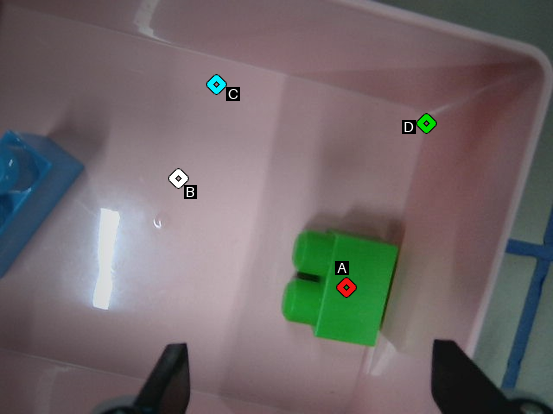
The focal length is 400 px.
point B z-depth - 25.8 centimeters
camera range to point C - 25.5 centimeters
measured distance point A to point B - 12.7 centimeters
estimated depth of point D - 26.0 centimeters
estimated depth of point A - 23.8 centimeters
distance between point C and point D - 13.8 centimeters
